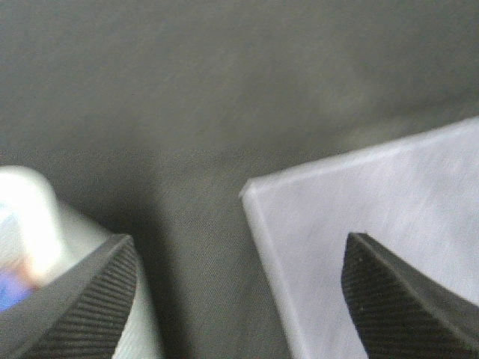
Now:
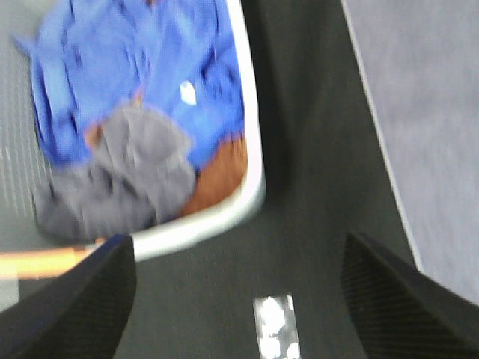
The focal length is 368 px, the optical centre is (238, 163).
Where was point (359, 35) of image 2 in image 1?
[299, 322]
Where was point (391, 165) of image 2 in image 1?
out of view
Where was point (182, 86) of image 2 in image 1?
out of view
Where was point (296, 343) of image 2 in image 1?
out of view
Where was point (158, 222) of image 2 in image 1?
out of view
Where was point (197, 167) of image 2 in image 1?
out of view
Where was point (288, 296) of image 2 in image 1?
out of view
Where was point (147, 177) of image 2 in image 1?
out of view
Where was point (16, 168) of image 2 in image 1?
out of view
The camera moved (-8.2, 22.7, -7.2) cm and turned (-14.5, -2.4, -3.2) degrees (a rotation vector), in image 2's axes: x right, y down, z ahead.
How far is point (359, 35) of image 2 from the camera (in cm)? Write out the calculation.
In image 1: (299, 322)
Lens distortion: small
Without the rotation = (299, 322) rotated by (14.5, 2.4, 3.2) degrees = (304, 224)
Parallax in y = 224 - 35 = 189 px
Pixels from centre = 224 - 163 = 61 px
Depth = (focal length * move down - pixels from centre * move ahead) / parallax = (368 * 22.7 - 61 * (-7.2)) / 189 = (8353.6 - (-439.2)) / 189 = 8792.8 / 189 = 46.5 cm
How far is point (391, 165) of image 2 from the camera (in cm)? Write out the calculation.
In image 1: out of view, so can't triangulate
Estimated depth ≈ 43.2 cm
